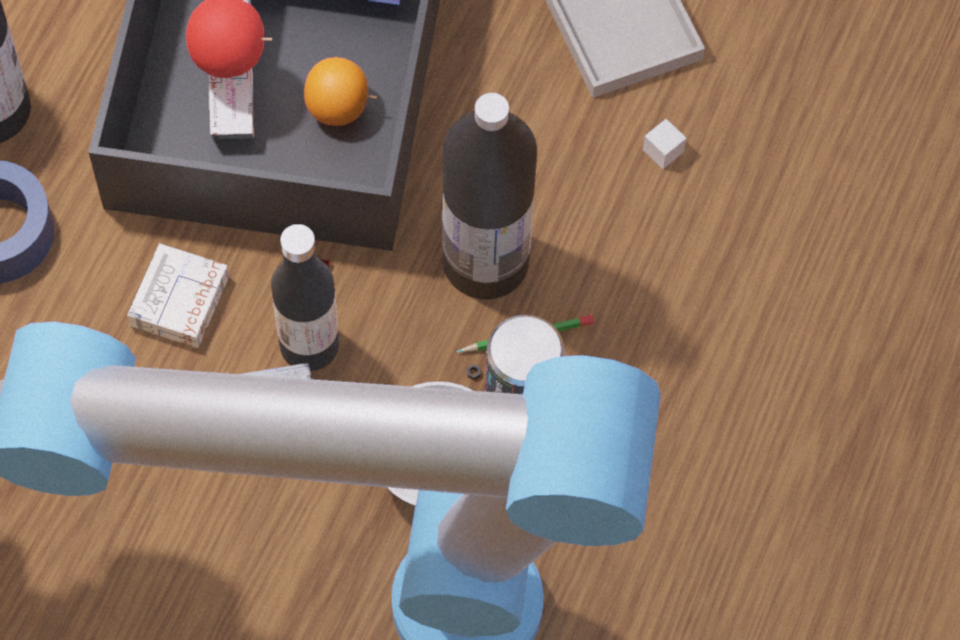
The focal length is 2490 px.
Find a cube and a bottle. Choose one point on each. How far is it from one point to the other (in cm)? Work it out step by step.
Cube: pixel (664, 144), depth ≈ 255.4 cm
Bottle: pixel (304, 302), depth ≈ 234.0 cm
Offset across the image ≈ 39.0 cm
Depth offset = 255.4 - 234.0 = 21.4 cm
Straight-line distance = sqrt(offset across the image^2 + depth offset^2) = sqrt(39.0^2 + 21.4^2) = 44.5 cm
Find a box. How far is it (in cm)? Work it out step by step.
Pixel: (178, 295)
Edges: (161, 335), (195, 255)
Apparent span = sqrt((195 - 161)^2 + (335 - 255)^2) = 87 px
Real span ≈ 9.0 cm
Distance from the camera = focal length * real span / apparent span = 2490 * 9.0 / 87 = 257.6 cm
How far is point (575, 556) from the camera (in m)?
2.397
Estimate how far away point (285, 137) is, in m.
2.582
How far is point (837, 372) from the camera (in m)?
2.483
